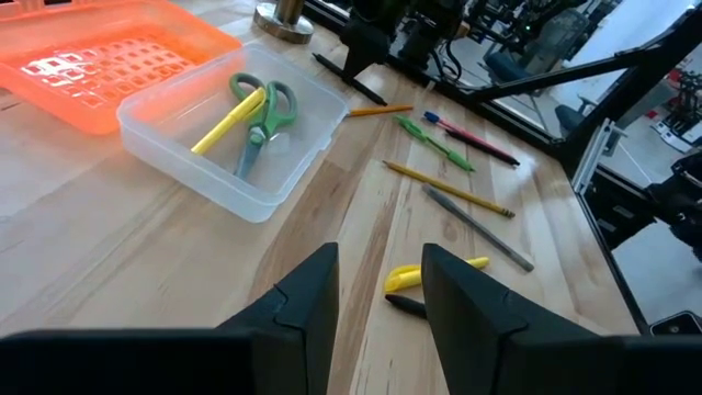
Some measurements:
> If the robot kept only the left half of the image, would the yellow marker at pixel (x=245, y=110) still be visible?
yes
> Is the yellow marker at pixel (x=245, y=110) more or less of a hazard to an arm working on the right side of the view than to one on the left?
less
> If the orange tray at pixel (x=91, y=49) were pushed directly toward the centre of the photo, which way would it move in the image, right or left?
right
